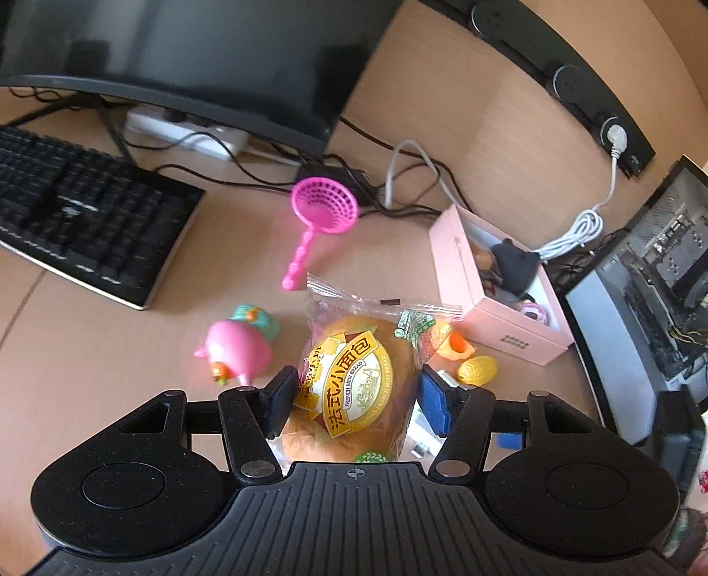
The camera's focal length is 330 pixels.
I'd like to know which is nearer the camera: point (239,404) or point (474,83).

Point (239,404) is nearer the lens.

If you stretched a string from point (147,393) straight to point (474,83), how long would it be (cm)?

Approximately 52 cm.

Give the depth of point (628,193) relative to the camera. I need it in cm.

Point (628,193) sits about 47 cm away.

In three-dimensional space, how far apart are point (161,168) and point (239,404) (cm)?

About 38 cm, straight-line.

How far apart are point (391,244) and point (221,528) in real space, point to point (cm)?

Somewhere around 43 cm.

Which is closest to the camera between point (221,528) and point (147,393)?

The nearer one is point (221,528).

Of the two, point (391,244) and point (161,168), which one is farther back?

Point (391,244) is more distant.

